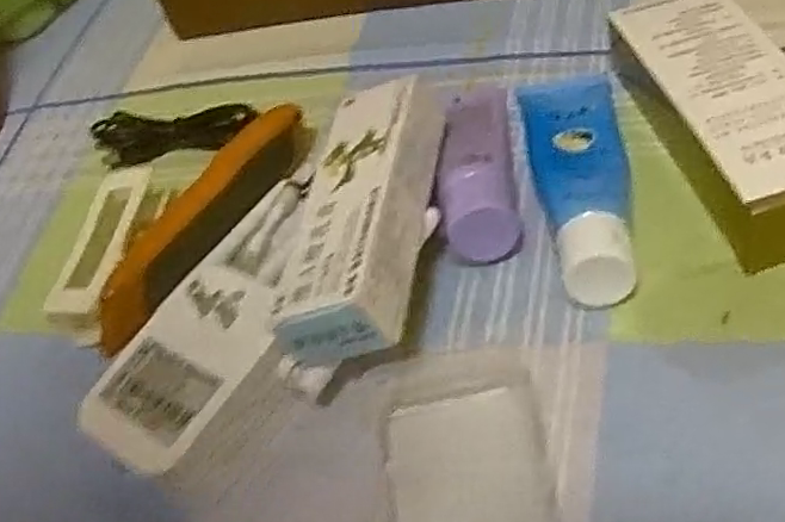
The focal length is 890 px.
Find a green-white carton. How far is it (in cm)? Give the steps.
Location: (358, 223)
Edges: (303, 207), (426, 238)
Apparent size = √((426 - 303)² + (238 - 207)²) = 127 px
Real size ≈ 4.8 cm
Depth = focal length × real size / apparent size = 890 × 4.8 / 127 = 33.6 cm
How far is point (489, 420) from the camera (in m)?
0.317
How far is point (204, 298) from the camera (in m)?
0.323
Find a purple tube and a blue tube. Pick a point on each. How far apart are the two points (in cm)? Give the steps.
Purple tube: at (480, 187), depth ≈ 34.5 cm
Blue tube: at (581, 181), depth ≈ 35.0 cm
Difference across the image ≈ 4.1 cm
Depth difference = 35.0 - 34.5 = 0.5 cm
Total distance = √(difference across the image² + depth difference²) = √(4.1² + 0.5²) = 4.1 cm
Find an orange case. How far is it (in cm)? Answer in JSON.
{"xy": [197, 217], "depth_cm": 36.3}
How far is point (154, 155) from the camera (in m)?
0.444
